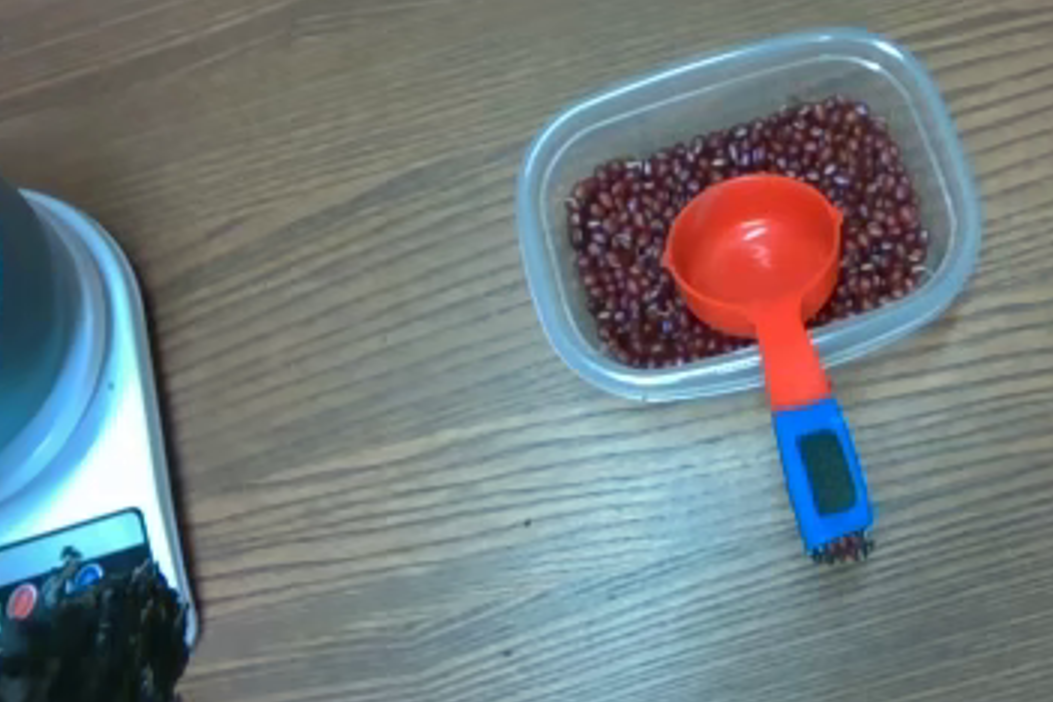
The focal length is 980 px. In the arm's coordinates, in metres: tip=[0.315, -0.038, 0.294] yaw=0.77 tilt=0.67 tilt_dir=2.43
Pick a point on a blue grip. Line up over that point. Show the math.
Blue grip: at (826, 478)
Where the gripper would land: (727, 551)
Offset right in the picture ≈ 0.033 m
Offset up in the picture ≈ 0.024 m
Picture right, in the arm's axes = (cos(yaw), sin(yaw)) = (cos(0.77), sin(0.77)) = (0.718, 0.696)
Picture up, in the arm's axes = (-sin(yaw), cos(yaw)) = (-0.696, 0.718)
Move = offset right × picture right + offset up × picture up = 0.033 × (0.718, 0.696) + 0.024 × (-0.696, 0.718) = (0.007, 0.040) m
Target = tip + move = (0.315, -0.038) + (0.007, 0.040) = (0.322, 0.002) m
Distance to move = √(0.007² + 0.040²) = 0.041 m
Lined up already (within 0.02 m)? 0.041 ≥ 0.02, so no
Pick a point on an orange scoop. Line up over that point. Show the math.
Orange scoop: at (751, 256)
Where the gripper would land: (727, 551)
Offset right in the picture ≈ 0.011 m
Offset up in the picture ≈ 0.112 m
Picture right, in the arm's axes = (cos(yaw), sin(yaw)) = (cos(0.77), sin(0.77)) = (0.718, 0.696)
Picture up, in the arm's axes = (-sin(yaw), cos(yaw)) = (-0.696, 0.718)
Move = offset right × picture right + offset up × picture up = 0.011 × (0.718, 0.696) + 0.112 × (-0.696, 0.718) = (-0.070, 0.088) m
Target = tip + move = (0.315, -0.038) + (-0.070, 0.088) = (0.245, 0.050) m
Distance to move = √((-0.070)² + 0.088²) = 0.112 m
Lined up already (within 0.02 m)? 0.112 ≥ 0.02, so no
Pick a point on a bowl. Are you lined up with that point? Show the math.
Bowl: at (718, 91)
Where the gripper would land: (727, 551)
Offset right in the picture ≈ -0.001 m
Offset up in the picture ≈ 0.170 m
Picture right, in the arm's axes = (cos(yaw), sin(yaw)) = (cos(0.77), sin(0.77)) = (0.718, 0.696)
Picture up, in the arm's axes = (-sin(yaw), cos(yaw)) = (-0.696, 0.718)
Move = offset right × picture right + offset up × picture up = -0.001 × (0.718, 0.696) + 0.170 × (-0.696, 0.718) = (-0.119, 0.121) m
Target = tip + move = (0.315, -0.038) + (-0.119, 0.121) = (0.196, 0.083) m
Distance to move = √((-0.119)² + 0.121²) = 0.170 m
Lined up (within 0.02 m)? 0.170 ≥ 0.02, so no
